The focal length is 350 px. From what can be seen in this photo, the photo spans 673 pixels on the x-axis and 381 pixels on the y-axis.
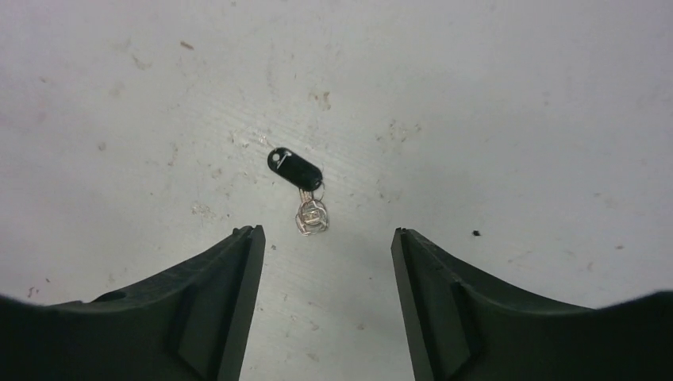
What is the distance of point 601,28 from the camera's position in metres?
0.290

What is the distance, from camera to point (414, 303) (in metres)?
0.113

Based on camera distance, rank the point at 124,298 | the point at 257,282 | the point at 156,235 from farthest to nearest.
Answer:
the point at 156,235, the point at 257,282, the point at 124,298

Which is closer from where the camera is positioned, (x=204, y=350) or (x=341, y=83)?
(x=204, y=350)

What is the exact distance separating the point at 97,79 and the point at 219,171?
0.431 feet

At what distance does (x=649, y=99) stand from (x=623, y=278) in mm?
151

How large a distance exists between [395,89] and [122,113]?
22.9 centimetres

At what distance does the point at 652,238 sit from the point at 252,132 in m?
0.339

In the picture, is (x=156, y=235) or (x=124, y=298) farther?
(x=156, y=235)

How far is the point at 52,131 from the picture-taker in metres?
0.284

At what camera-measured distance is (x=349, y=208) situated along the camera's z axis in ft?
0.919

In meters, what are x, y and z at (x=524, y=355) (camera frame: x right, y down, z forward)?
(0.031, 0.027, 0.055)

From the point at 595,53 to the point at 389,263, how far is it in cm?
25.0

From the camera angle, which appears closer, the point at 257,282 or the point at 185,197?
the point at 257,282

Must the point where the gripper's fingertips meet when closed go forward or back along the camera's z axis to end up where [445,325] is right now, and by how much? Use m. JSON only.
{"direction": "back", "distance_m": 0.065}

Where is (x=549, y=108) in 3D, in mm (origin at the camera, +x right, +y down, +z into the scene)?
(181, -68, 286)

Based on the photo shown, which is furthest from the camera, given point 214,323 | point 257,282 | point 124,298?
point 257,282

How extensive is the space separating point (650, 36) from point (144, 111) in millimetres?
432

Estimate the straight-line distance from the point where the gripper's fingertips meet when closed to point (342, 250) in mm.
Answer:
132

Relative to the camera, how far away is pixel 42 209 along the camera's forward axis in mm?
280

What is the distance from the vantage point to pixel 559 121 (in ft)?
0.935

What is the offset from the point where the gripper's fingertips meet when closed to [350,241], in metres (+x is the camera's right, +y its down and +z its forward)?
(0.016, 0.023, 0.129)

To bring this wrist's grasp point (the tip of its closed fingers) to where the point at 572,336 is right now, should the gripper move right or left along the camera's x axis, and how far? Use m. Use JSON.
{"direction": "right", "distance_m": 0.035}

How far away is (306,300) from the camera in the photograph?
0.275m

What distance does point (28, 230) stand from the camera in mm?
279

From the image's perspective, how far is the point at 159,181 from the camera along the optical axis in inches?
11.09

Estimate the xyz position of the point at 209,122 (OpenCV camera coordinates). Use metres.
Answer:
(-0.103, -0.056, 0.285)
